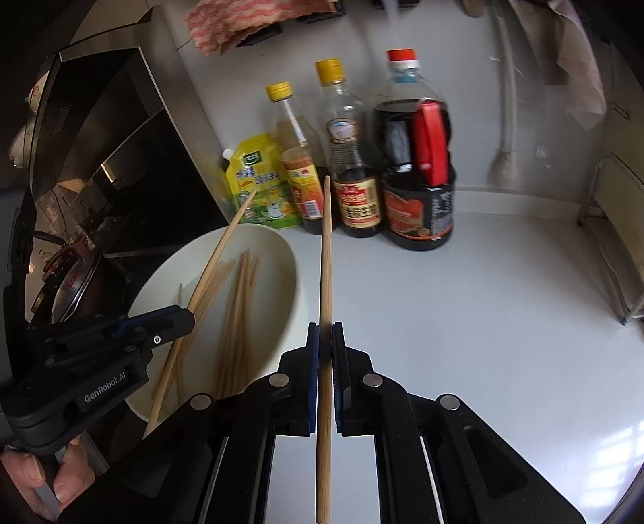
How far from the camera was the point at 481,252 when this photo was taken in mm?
297

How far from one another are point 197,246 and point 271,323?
19.3cm

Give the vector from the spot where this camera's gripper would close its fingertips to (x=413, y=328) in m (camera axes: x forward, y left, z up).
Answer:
(0.129, -0.099, -0.024)

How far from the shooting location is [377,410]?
70 millimetres

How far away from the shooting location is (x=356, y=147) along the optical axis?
275 mm

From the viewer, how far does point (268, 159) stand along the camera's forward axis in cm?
38.5

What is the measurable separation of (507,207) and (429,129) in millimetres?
235

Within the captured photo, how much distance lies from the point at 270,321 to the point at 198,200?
10.84 inches

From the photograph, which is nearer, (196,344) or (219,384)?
(219,384)

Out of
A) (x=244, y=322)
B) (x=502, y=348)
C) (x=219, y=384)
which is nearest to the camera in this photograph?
(x=502, y=348)

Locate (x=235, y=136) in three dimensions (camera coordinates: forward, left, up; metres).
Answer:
(0.371, 0.156, 0.243)

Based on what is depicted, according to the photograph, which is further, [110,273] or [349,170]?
[110,273]

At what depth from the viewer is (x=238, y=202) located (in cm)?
44.6

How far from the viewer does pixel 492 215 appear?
1.104ft

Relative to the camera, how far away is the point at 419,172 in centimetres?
25.6

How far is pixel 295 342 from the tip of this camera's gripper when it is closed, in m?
0.101

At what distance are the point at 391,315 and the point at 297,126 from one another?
0.267m

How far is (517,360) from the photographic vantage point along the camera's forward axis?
192mm

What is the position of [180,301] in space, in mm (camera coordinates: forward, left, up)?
(357, 234, -44)

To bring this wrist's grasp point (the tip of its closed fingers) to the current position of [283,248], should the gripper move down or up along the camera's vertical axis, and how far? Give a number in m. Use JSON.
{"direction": "up", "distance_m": 0.068}

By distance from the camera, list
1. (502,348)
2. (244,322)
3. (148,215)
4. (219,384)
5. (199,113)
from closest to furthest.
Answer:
(502,348) → (219,384) → (244,322) → (199,113) → (148,215)

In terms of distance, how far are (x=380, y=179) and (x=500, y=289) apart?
211mm

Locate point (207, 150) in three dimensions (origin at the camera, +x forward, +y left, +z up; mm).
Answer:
(360, 202, 215)

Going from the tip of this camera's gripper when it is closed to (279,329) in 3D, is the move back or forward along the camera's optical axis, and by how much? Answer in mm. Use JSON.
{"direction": "forward", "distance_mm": 148}

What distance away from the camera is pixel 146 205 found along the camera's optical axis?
442mm

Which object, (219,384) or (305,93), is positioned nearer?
(219,384)

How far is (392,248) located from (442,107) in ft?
0.678
